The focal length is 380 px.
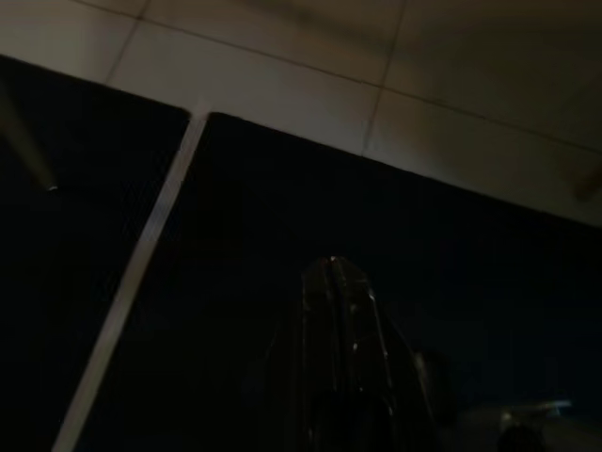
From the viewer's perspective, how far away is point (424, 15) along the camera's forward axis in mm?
924

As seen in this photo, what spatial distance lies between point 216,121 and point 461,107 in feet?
1.821

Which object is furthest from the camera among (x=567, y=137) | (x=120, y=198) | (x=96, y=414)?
(x=567, y=137)

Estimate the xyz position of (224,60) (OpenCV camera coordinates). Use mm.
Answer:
(-182, -372, 853)

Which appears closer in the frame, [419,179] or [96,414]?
[96,414]

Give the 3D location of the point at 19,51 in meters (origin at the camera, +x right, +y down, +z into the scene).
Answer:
(-0.632, -0.383, 0.827)

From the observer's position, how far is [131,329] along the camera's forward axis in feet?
2.209

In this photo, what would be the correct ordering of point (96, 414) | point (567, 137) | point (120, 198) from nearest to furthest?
point (96, 414) → point (120, 198) → point (567, 137)

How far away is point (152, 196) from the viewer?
745 millimetres

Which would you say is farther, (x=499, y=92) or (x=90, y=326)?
(x=499, y=92)

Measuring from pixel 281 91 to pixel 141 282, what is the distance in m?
0.496

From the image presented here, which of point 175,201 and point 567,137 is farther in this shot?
point 567,137

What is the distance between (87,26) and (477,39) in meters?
0.921

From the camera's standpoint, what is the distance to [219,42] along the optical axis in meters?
0.864

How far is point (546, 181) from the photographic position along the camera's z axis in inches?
33.51

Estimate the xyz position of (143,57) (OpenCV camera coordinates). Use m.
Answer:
(-0.362, -0.375, 0.841)

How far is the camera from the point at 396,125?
0.845m

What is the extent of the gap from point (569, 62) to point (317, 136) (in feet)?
2.174

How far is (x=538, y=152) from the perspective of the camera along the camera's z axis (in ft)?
2.835

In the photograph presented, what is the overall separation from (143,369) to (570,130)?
104.7 centimetres

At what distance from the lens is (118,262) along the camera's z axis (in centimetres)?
70.4

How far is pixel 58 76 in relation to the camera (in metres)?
0.814

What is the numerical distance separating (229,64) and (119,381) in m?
0.683
